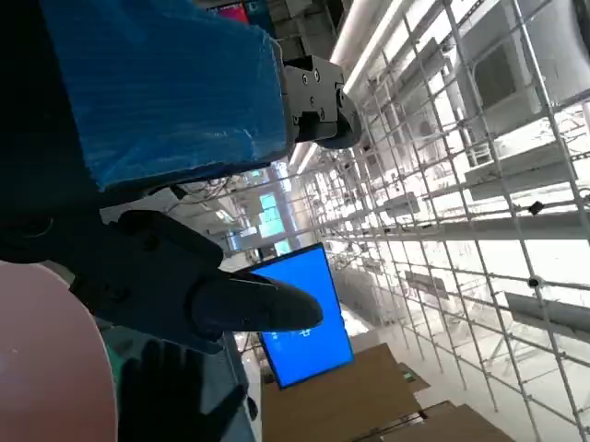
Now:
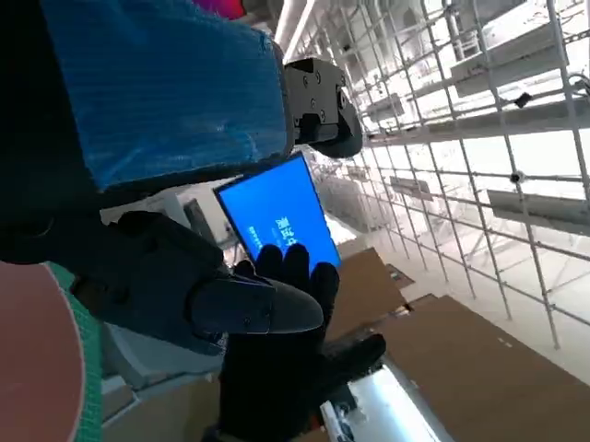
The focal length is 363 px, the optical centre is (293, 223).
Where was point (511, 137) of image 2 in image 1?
[526, 242]
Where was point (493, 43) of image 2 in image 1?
[504, 154]
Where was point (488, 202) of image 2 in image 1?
[506, 305]
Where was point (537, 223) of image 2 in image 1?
[561, 332]
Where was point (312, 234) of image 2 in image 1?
[327, 324]
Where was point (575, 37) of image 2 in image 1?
[581, 155]
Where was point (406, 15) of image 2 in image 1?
[422, 125]
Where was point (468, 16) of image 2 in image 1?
[480, 130]
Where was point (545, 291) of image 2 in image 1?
[576, 410]
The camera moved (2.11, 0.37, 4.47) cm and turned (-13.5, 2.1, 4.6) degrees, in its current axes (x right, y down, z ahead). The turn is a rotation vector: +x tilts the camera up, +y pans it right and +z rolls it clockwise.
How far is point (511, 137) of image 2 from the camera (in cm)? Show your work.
In image 1: (526, 242)
Lens distortion: small
Without the rotation = (526, 242) rotated by (13.5, -2.1, -4.6) degrees = (510, 138)
Shift in x = 510 - 511 = -1 px, too small to triangulate
Depth by eye ~ 304.8 cm
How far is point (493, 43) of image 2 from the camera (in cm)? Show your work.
In image 1: (504, 154)
Lens distortion: small
Without the rotation = (504, 154) rotated by (13.5, -2.1, -4.6) degrees = (493, 44)
Shift in y = 44 - 43 = 1 px, too small to triangulate
Depth by eye ~ 276.2 cm
